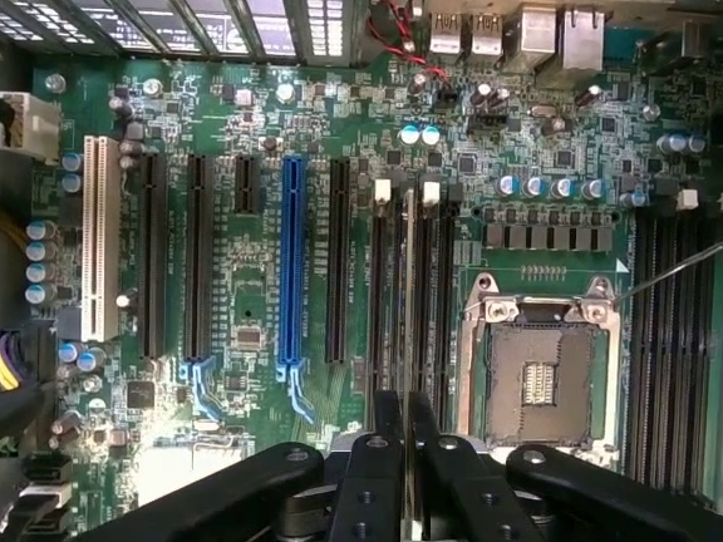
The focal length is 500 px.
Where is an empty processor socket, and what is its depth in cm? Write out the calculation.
Pixel: (539, 369)
Edge pixels: (489, 382), (589, 387)
Size in the image = sqrt((589 - 489)^2 + (387 - 382)^2) = 100 px
Actual size: about 4.8 cm
Distance from the camera = focal length * actual size / size in the image = 500 * 4.8 / 100 = 24.0 cm
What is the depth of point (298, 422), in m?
0.225
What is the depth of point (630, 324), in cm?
23.3
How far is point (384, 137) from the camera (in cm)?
22.4
